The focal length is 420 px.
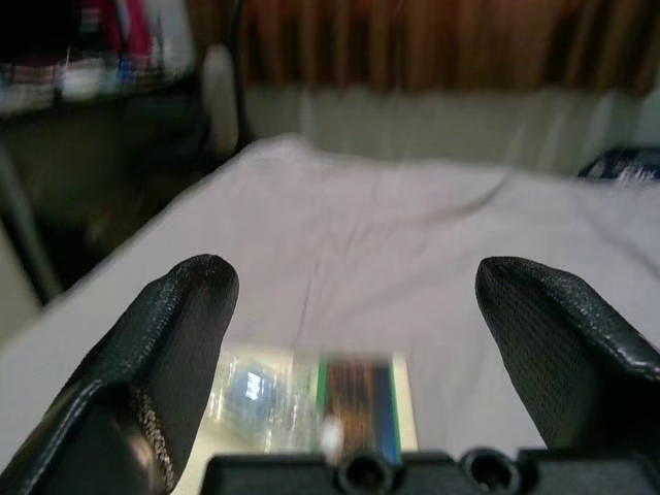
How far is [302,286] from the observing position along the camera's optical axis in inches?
25.00

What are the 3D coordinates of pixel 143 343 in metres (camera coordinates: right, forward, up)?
(-0.028, 0.064, -0.015)

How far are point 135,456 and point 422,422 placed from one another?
1.368 ft

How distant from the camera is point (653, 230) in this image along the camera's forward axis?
81.0cm

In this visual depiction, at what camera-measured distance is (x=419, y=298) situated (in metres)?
0.61

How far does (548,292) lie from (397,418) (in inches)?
15.70

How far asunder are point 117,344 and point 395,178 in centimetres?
95.4

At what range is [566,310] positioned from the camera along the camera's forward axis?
0.234 feet

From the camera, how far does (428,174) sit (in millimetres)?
1006

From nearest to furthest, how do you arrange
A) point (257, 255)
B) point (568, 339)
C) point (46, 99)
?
point (568, 339) → point (257, 255) → point (46, 99)

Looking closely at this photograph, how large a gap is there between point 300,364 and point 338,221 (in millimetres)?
372

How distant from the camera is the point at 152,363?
63 mm

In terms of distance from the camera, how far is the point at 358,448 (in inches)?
15.96

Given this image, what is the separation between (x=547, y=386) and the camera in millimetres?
75

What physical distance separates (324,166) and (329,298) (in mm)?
517

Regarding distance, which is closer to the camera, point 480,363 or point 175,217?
point 480,363

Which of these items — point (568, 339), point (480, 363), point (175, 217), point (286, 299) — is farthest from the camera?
point (175, 217)

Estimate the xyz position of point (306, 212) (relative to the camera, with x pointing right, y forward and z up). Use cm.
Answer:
(-4.4, 84.8, 6.2)

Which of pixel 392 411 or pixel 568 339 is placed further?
pixel 392 411

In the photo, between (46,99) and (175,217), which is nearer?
(175,217)

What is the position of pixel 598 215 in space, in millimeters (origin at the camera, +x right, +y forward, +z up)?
(563, 867, 60)

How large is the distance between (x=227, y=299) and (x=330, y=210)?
0.76 m

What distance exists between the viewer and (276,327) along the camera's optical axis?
1.818ft
